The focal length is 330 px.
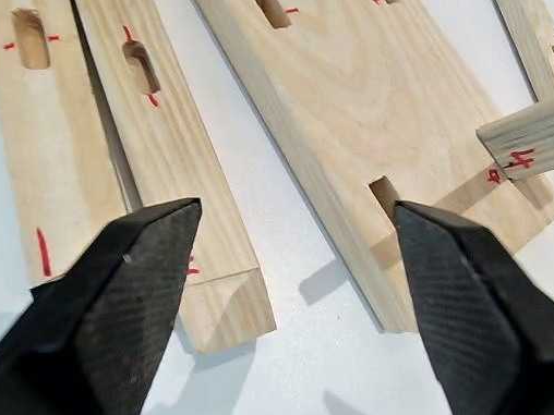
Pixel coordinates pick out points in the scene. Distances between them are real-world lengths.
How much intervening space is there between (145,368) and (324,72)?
0.520 feet

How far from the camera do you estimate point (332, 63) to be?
180mm

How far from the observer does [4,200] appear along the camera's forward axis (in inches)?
5.61

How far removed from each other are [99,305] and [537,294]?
74mm

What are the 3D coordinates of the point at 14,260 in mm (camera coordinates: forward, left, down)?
(137, 103, 21)

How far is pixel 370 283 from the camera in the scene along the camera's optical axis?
0.162 metres

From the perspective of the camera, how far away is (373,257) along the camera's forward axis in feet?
0.501

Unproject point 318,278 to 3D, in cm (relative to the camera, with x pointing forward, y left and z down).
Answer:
(16.7, -2.1, 3.6)

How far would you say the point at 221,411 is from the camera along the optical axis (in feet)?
0.460

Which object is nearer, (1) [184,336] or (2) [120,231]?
(2) [120,231]

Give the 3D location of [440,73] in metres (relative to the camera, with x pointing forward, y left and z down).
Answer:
(0.198, -0.101, -0.084)

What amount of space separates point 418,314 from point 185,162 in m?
0.110

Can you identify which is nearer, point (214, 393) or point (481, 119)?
point (214, 393)

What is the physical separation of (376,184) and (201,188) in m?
0.086

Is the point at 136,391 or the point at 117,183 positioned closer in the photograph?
the point at 136,391

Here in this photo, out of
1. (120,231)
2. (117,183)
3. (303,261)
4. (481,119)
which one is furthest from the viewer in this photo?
(481,119)

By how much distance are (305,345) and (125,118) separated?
0.428 ft

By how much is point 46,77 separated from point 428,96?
0.193 metres

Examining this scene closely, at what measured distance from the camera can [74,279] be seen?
6.1 cm

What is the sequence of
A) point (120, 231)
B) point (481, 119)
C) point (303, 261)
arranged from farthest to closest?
point (481, 119) > point (303, 261) > point (120, 231)

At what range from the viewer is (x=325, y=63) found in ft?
0.587

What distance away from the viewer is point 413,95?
18.7 centimetres

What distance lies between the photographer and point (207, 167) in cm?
15.0
